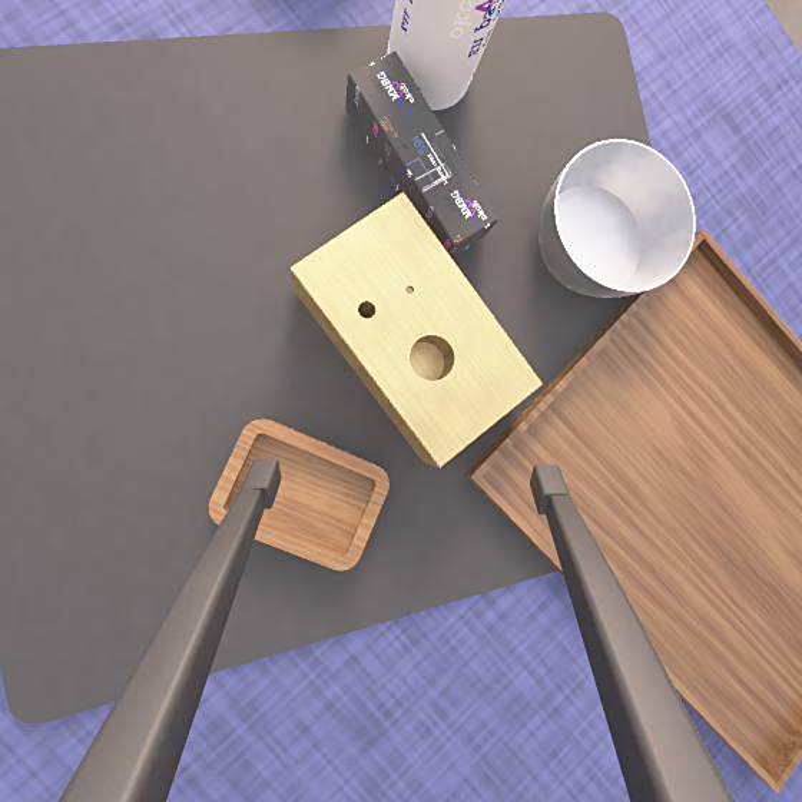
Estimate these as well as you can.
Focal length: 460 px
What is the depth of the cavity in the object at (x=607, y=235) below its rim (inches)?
1.3
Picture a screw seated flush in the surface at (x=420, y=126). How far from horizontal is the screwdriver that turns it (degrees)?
90
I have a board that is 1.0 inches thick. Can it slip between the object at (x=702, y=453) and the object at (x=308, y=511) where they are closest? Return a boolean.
True
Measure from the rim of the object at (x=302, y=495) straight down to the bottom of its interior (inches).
0.3
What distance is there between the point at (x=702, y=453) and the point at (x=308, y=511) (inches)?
9.7
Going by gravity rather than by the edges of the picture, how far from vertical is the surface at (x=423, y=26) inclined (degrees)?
0
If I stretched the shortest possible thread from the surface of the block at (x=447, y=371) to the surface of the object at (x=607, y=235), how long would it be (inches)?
2.2
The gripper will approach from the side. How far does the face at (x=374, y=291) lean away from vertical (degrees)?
90
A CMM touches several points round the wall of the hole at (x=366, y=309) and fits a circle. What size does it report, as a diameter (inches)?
0.3
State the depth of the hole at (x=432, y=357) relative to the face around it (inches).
0.8
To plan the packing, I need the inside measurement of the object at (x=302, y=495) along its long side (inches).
2.7
